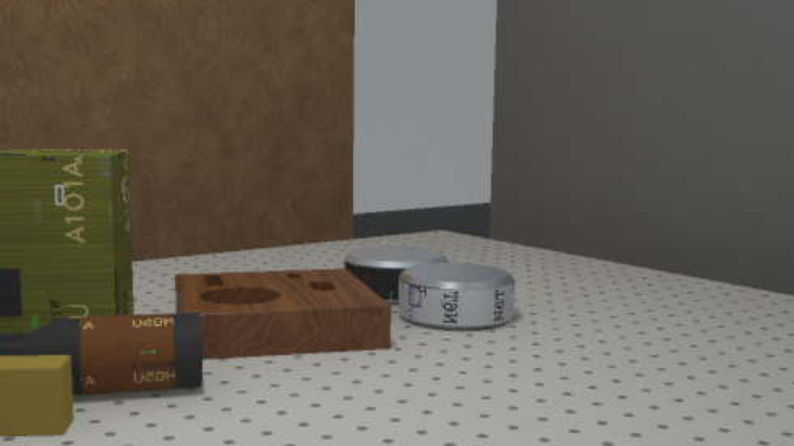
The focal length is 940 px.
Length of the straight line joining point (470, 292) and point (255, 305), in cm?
Around 15.2cm.
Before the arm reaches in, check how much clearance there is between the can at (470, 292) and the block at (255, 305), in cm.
Around 2.8cm.
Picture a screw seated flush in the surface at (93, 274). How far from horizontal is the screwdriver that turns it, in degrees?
Around 0 deg.
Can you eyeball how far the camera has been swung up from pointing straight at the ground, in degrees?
Around 82 deg.
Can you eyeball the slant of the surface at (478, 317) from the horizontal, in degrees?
Around 89 deg.
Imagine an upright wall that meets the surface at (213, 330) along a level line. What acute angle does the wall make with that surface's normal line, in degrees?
Around 90 deg.
